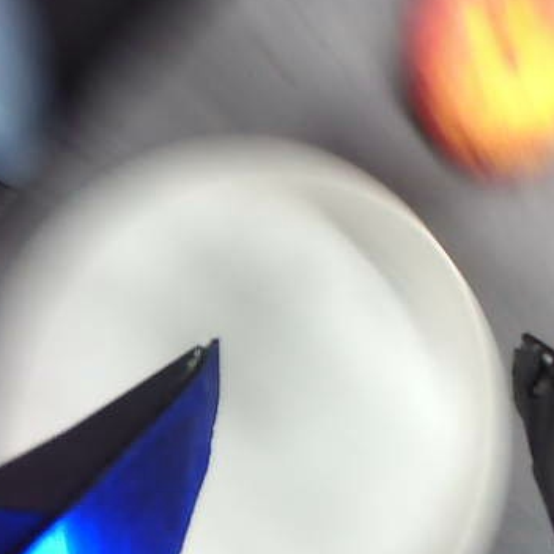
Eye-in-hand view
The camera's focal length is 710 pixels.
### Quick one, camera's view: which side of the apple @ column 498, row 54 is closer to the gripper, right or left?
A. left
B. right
A

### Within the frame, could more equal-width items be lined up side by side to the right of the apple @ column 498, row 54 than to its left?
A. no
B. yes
A

